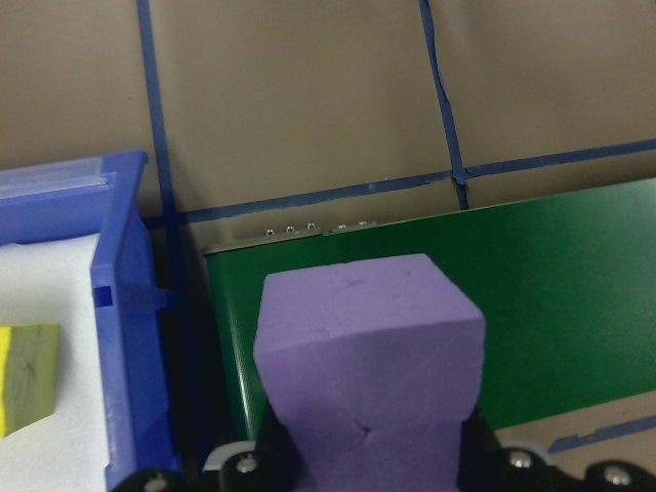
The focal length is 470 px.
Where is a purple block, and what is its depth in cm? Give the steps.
Pixel: (369, 350)
Edge pixels: (258, 373), (482, 373)
Span in pixels = 482 - 258 = 224 px
Physical span ≈ 5.9 cm
Distance = focal length × physical span / span in pixels = 470 × 5.9 / 224 = 12.4 cm
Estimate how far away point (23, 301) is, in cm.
33.1
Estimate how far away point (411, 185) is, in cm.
40.2
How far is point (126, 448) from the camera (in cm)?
22.7
